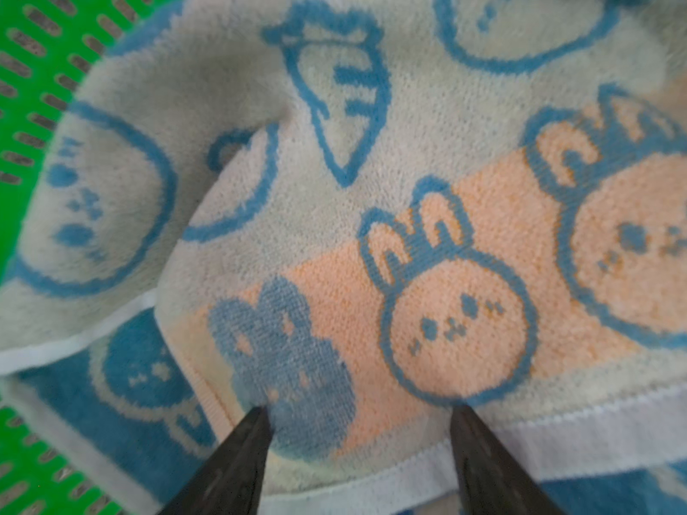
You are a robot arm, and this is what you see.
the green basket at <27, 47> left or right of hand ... left
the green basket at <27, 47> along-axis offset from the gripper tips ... 0.033 metres
